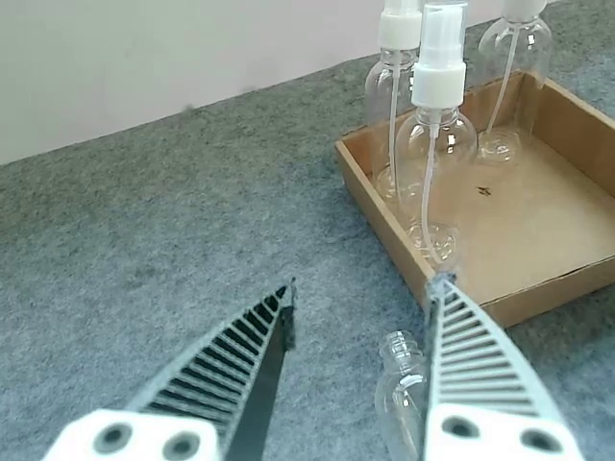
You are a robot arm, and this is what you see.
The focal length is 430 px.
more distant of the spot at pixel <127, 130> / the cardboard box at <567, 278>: the spot at pixel <127, 130>
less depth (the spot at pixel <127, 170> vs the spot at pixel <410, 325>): the spot at pixel <410, 325>
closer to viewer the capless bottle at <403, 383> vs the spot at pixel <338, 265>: the capless bottle at <403, 383>
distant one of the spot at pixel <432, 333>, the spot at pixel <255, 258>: the spot at pixel <255, 258>
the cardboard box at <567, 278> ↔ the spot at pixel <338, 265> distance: 13 cm
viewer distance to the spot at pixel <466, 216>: 29 cm
